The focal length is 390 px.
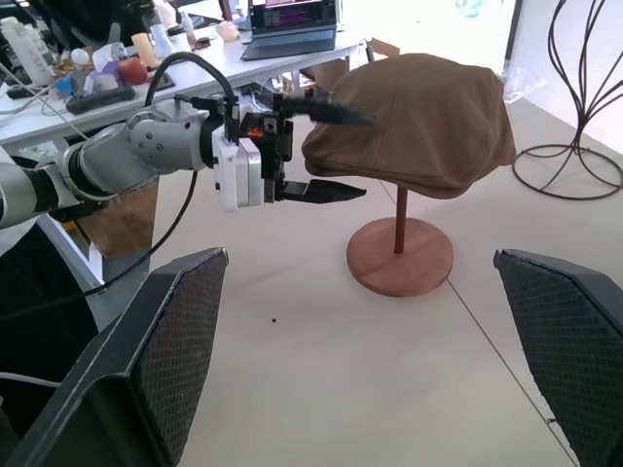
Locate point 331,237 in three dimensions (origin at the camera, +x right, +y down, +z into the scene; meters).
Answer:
(0.034, 0.007, 0.569)

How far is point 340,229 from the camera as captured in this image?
582 millimetres

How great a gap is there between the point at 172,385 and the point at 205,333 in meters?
0.018

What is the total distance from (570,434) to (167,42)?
5.540ft

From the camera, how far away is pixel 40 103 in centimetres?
126.3

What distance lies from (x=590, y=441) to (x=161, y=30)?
169.0 cm

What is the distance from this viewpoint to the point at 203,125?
34.6 cm

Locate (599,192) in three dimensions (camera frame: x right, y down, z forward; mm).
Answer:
(436, -61, 574)

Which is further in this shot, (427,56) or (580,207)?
(580,207)

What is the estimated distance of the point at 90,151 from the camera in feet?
1.242

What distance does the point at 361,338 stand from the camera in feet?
1.441

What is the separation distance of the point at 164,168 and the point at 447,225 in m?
0.396

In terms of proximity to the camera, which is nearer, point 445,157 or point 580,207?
point 445,157

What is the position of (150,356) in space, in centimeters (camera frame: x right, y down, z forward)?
(-2.5, 2.0, 6.1)

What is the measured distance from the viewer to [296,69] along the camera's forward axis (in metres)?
1.339

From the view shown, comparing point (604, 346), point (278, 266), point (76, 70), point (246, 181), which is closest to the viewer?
point (604, 346)

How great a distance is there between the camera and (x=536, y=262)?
8.6 cm

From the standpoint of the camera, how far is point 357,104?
35.8 cm

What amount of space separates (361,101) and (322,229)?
258 mm

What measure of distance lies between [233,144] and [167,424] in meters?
0.266

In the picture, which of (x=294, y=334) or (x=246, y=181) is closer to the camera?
(x=246, y=181)

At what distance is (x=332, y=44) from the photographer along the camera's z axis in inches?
53.58

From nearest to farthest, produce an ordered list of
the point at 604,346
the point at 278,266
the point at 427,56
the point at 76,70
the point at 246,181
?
the point at 604,346 → the point at 246,181 → the point at 427,56 → the point at 278,266 → the point at 76,70
